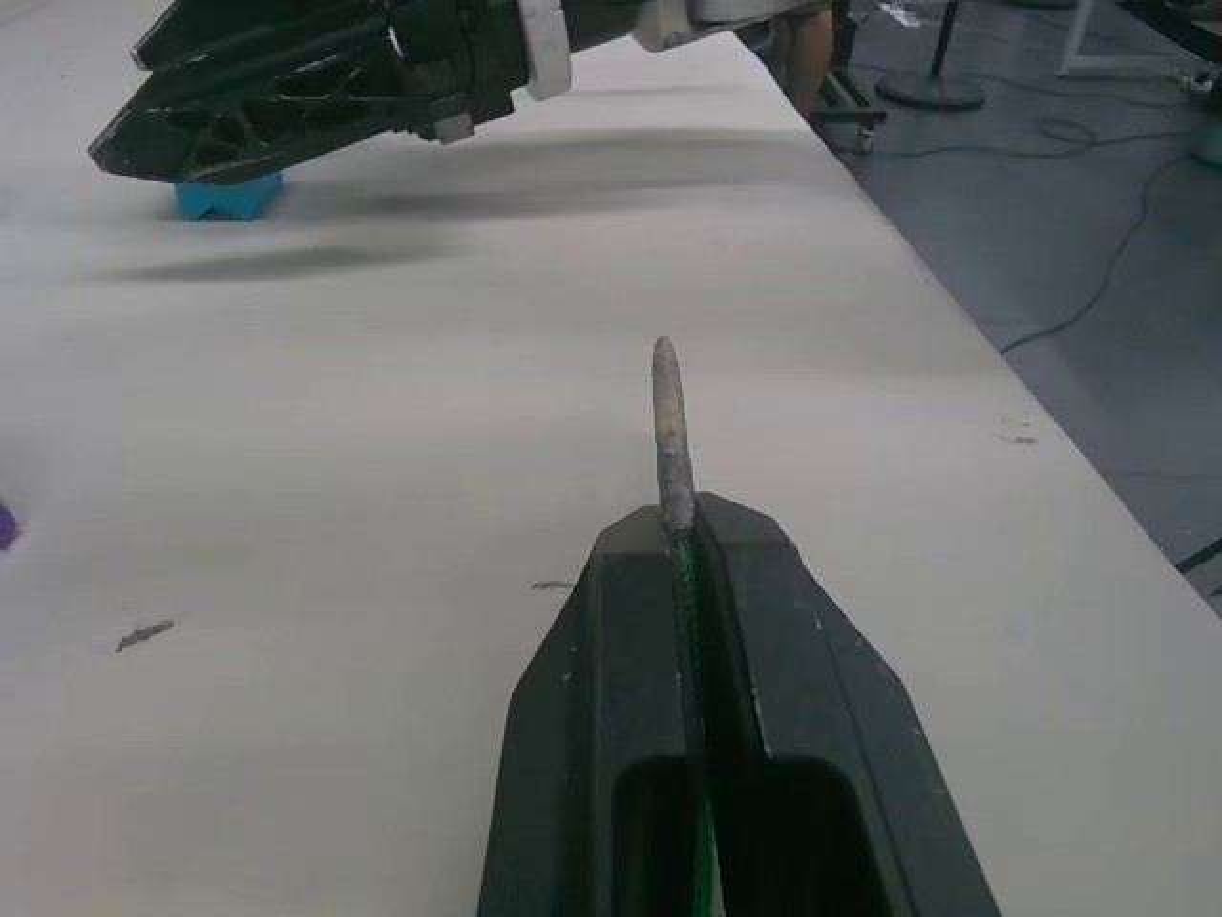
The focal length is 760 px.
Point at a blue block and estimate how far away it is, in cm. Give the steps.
Position in the image: (243, 201)
Endpoints: (179, 205), (275, 194)
Size in pixels = sqrt((275 - 179)^2 + (205 - 194)^2) = 97 px
Real size: about 2.7 cm
Distance from the camera = focal length * real size / size in pixels = 760 * 2.7 / 97 = 21.2 cm
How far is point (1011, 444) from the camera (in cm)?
14.8
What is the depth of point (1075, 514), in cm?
13.3
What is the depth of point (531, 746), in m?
0.06
